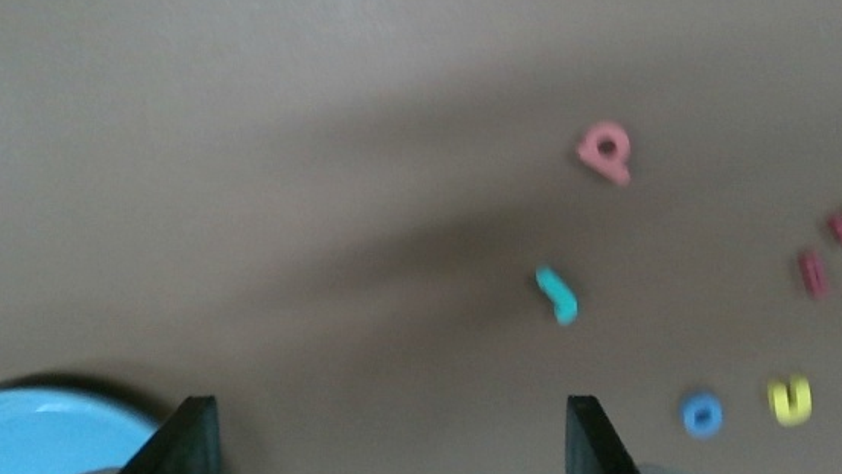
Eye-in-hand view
How far in front of the end effector tip, along its axis, is the blue plate at pixel (11, 444)? Reply in plain English.
Answer:
In the pointing direction, the distance still to close between the jaws and the blue plate at pixel (11, 444) is 17.4 cm.
Must the end effector translate rightward to align with the blue plate at pixel (11, 444)?
Answer:
no
Which direction, up or down in its own view, must the hand go to point right at the blue plate at pixel (11, 444)? Reply in plain English.
Answer:
In image space, the end effector points at the blue plate at pixel (11, 444) after moving down.
